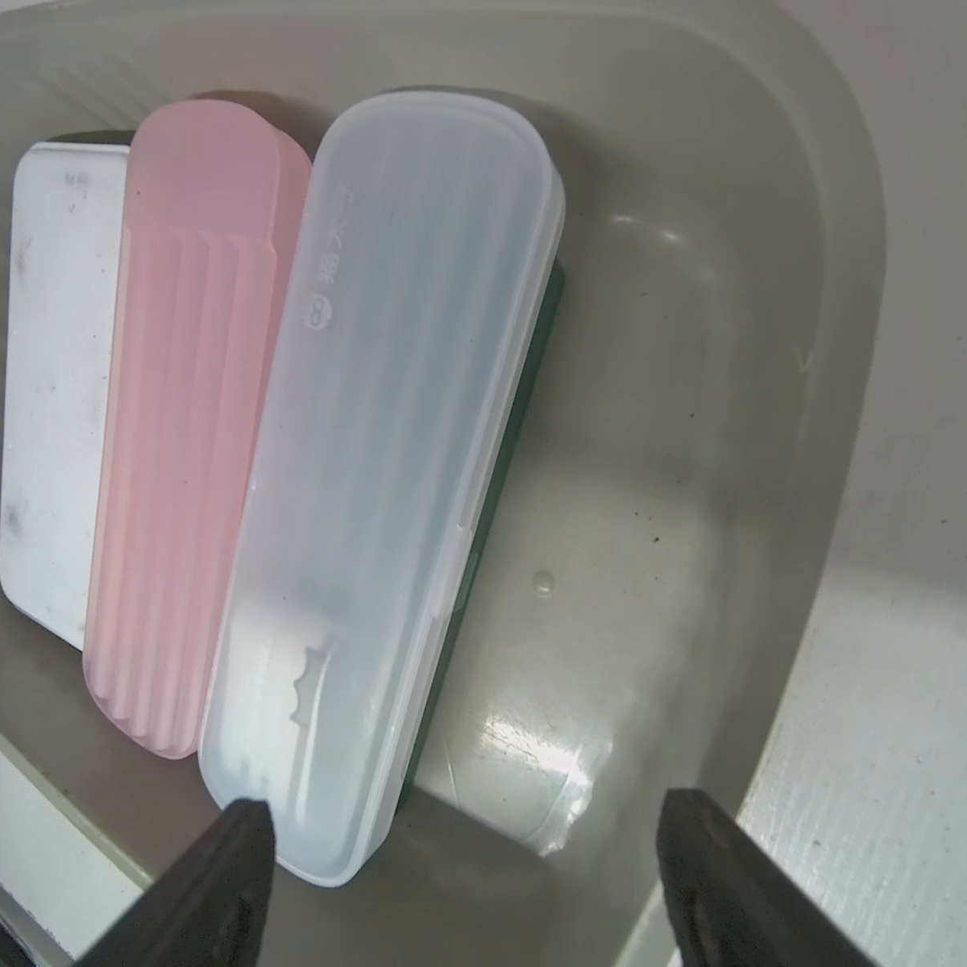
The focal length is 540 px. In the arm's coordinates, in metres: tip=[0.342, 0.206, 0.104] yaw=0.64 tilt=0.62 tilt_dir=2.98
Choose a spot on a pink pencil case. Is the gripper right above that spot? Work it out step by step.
Pink pencil case: at (217, 169)
Spot straight below the gripper: (549, 654)
Gap right in the image ≈ -0.099 m
Gap up in the image ≈ 0.147 m
Image right, in the arm's axes = (cos(yaw), sin(yaw)) = (cos(0.64), sin(0.64)) = (0.802, 0.597)
Image up, in the arm's axes = (-sin(yaw), cos(yaw)) = (-0.597, 0.802)
Move = gap right * image right + gap up * image up = -0.099 * (0.802, 0.597) + 0.147 * (-0.597, 0.802) = (-0.167, 0.059) m
New position = tip + move = (0.342, 0.206) + (-0.167, 0.059) = (0.175, 0.265) m
Distance to move = sqrt((-0.167)^2 + 0.059^2) = 0.177 m
Lined up (within 0.02 m)? 0.177 >= 0.02, so no
